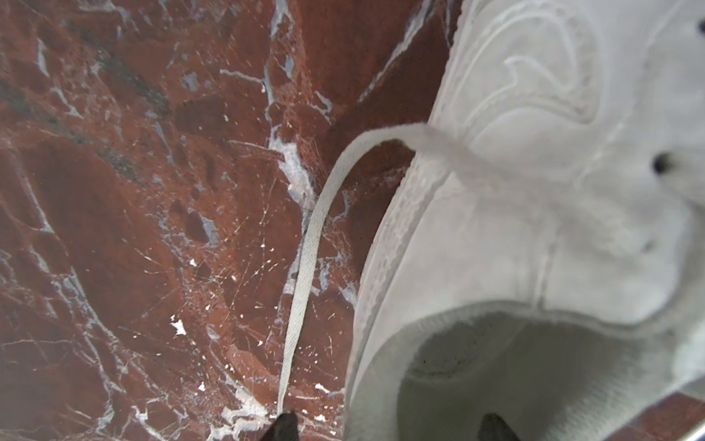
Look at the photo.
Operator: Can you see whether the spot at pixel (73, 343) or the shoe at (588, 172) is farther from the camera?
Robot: The spot at pixel (73, 343)
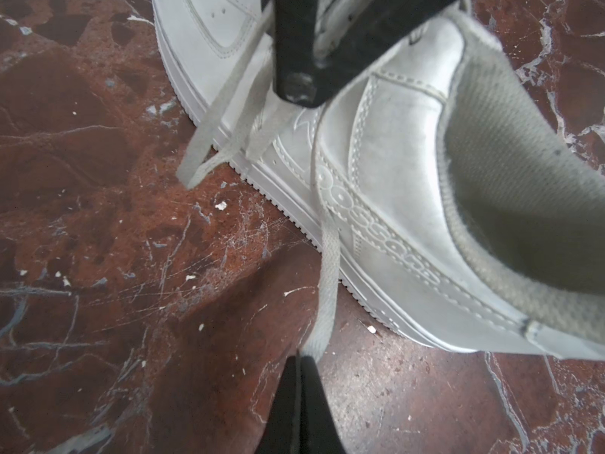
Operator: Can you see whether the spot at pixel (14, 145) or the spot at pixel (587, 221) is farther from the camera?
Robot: The spot at pixel (14, 145)
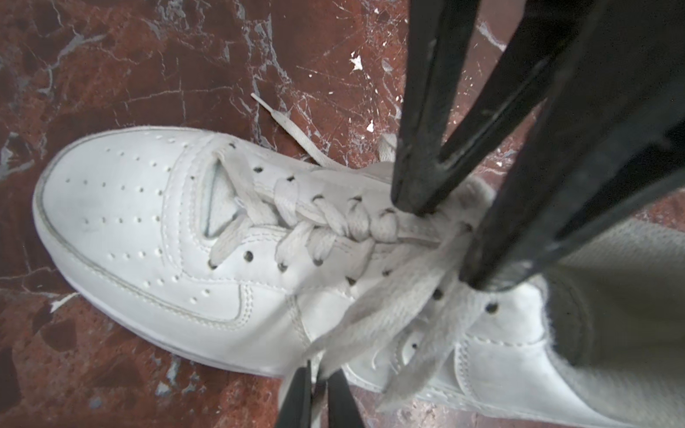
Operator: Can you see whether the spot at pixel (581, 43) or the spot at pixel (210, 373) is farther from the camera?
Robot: The spot at pixel (210, 373)
